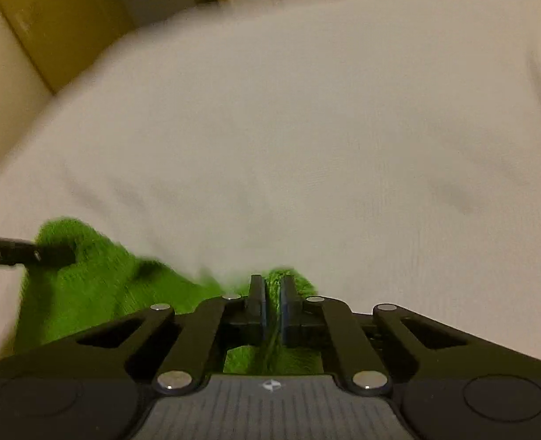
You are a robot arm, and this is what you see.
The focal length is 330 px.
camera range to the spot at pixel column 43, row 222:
36.6cm.
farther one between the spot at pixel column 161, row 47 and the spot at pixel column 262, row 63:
The spot at pixel column 161, row 47.
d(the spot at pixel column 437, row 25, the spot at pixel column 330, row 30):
15.4cm.
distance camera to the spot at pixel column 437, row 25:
32.8cm.
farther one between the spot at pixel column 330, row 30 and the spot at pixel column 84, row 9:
The spot at pixel column 84, row 9.
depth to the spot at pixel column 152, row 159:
35.3cm.
